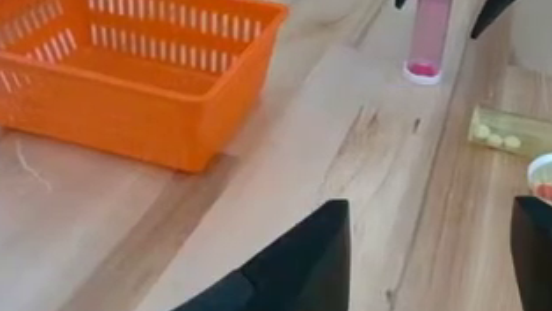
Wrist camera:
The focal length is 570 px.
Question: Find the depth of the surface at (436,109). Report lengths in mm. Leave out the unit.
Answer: 358

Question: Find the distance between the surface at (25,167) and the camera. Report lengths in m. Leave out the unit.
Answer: 0.314

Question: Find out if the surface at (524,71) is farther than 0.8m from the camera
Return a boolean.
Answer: False

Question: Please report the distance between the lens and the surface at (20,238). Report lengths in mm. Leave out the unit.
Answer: 276

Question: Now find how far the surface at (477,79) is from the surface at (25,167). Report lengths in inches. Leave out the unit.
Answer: 11.1

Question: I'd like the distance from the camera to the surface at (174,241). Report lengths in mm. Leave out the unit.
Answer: 273

